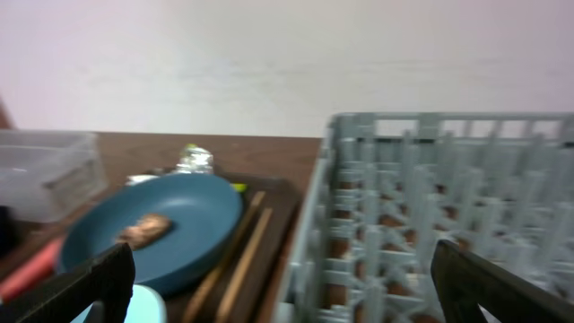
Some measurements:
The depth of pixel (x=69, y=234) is 329 mm.
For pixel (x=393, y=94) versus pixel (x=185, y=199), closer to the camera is pixel (x=185, y=199).
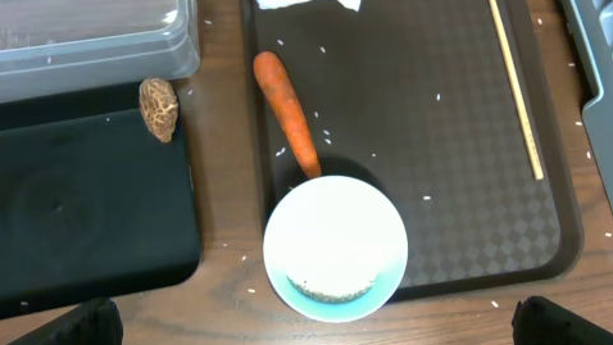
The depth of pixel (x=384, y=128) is 413 mm.
